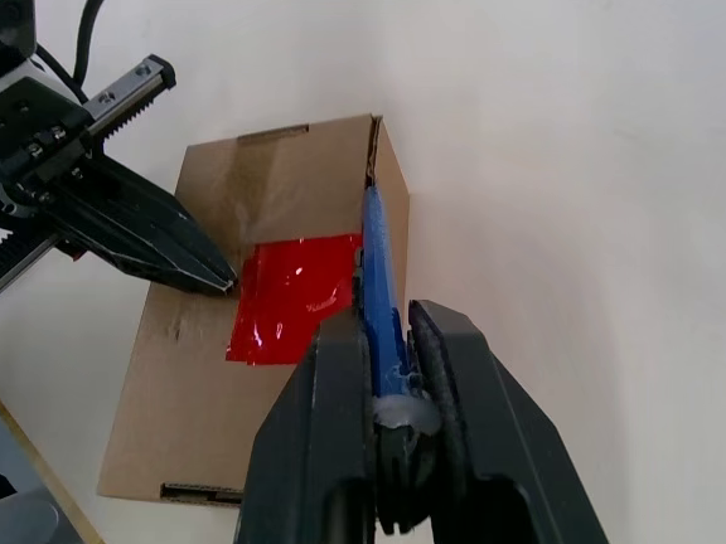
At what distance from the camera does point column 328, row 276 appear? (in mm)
Around 148 millimetres.

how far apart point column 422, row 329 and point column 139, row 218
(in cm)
Estimated: 12.3 centimetres.

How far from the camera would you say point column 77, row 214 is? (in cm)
Around 16.9 centimetres.

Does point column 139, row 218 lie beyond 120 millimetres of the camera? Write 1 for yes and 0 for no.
1

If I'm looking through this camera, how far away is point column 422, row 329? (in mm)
Somewhere near 83 millimetres.

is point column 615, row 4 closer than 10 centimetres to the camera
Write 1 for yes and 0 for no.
0

